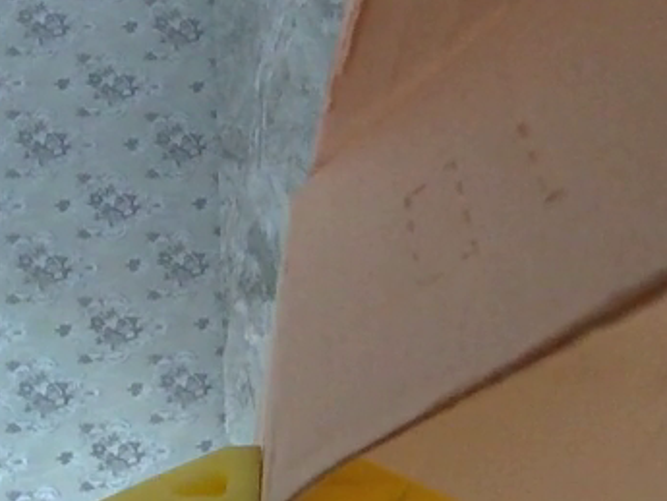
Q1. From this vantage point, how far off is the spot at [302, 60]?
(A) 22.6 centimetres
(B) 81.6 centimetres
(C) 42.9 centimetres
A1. (C)

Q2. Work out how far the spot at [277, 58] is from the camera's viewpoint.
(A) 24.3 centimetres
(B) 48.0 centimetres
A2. (B)

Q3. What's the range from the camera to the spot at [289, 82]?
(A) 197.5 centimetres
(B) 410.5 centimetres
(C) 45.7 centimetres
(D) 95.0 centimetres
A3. (C)

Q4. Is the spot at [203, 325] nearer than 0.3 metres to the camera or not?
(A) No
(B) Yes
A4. (A)

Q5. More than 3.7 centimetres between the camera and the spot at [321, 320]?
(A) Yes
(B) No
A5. (A)

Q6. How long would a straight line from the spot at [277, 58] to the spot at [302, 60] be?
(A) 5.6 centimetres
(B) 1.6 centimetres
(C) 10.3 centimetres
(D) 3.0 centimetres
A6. (A)

